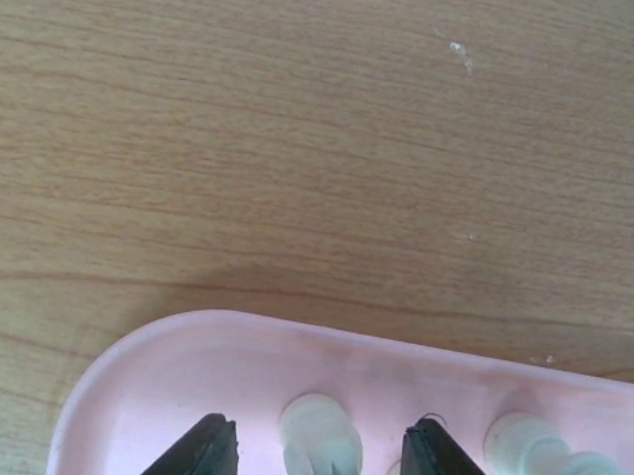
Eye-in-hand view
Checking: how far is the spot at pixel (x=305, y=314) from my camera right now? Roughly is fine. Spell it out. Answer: Thirteen centimetres
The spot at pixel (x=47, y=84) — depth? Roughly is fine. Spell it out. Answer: Thirteen centimetres
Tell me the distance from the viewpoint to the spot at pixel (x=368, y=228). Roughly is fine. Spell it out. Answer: Thirteen centimetres
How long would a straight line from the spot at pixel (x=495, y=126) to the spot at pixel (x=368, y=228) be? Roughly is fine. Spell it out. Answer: Four centimetres
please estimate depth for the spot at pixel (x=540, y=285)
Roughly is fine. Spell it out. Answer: Fourteen centimetres
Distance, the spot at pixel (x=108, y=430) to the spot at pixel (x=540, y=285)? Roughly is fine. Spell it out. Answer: Eleven centimetres
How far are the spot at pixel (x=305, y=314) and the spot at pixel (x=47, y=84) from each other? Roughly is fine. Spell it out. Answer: Eight centimetres
